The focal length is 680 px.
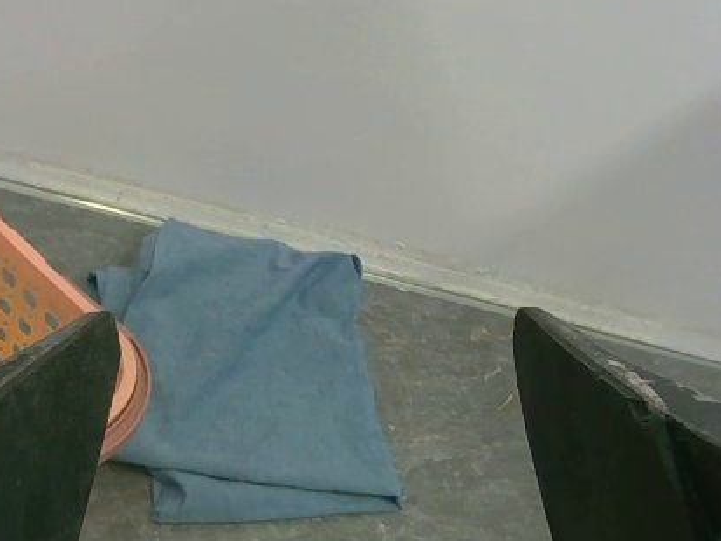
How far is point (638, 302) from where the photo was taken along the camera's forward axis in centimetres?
96.1

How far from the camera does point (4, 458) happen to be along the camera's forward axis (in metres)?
0.094

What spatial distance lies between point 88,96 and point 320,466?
447 mm

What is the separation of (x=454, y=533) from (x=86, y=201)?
1.654ft

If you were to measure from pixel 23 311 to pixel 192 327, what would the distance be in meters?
0.195

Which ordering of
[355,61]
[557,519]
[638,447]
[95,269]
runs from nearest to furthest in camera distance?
1. [638,447]
2. [557,519]
3. [95,269]
4. [355,61]

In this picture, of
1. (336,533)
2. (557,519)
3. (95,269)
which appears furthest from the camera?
(95,269)

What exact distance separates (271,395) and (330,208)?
0.941 ft

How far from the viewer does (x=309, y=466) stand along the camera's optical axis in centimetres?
54.9

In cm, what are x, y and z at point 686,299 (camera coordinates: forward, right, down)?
(96.6, 45.0, 3.9)

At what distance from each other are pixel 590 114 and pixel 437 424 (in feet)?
1.274

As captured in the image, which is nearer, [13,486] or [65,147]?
[13,486]

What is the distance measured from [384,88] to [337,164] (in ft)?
0.345

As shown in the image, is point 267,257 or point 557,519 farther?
point 267,257

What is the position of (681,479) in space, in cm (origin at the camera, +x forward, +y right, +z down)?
(8.3, 3.8, 2.5)

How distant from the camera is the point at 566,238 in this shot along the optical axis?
2.879 ft

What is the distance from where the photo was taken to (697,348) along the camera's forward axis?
99.6 cm

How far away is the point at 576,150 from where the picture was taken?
80.0cm

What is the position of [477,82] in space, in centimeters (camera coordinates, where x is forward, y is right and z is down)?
(73.4, 12.6, -20.3)

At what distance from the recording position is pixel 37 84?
680mm

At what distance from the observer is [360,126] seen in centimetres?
75.1

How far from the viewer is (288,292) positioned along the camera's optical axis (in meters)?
0.674
